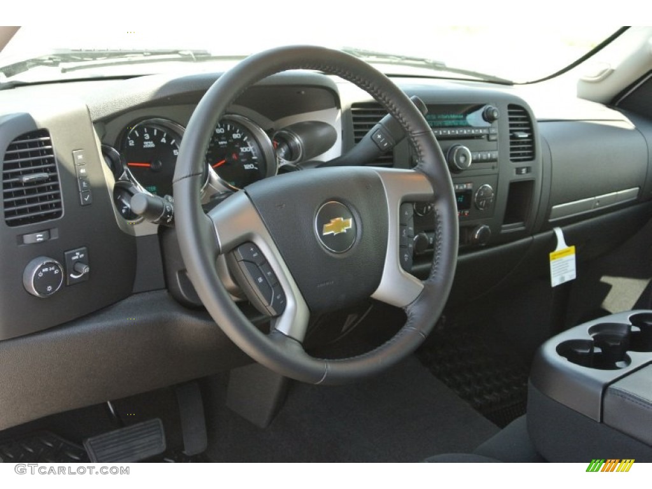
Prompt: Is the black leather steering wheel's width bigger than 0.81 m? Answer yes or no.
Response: No

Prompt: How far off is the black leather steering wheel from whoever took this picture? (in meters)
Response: 1.27 m

